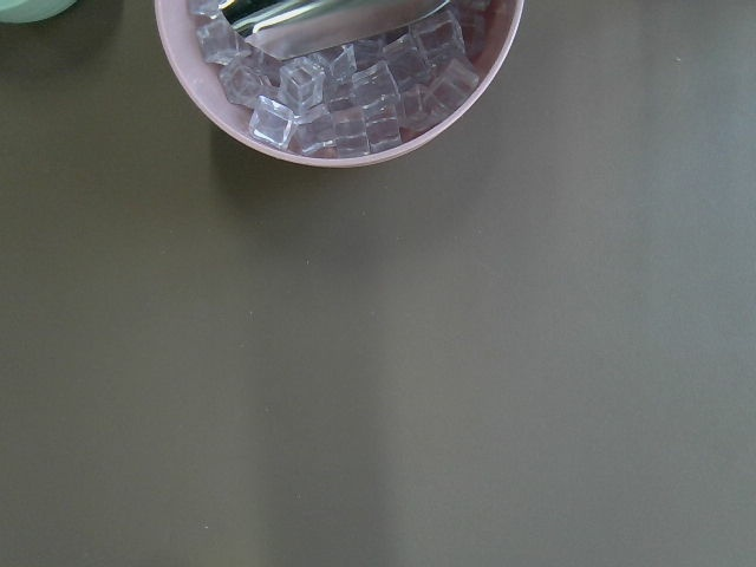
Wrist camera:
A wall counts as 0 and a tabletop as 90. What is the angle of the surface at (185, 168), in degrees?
90
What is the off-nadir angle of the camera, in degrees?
5
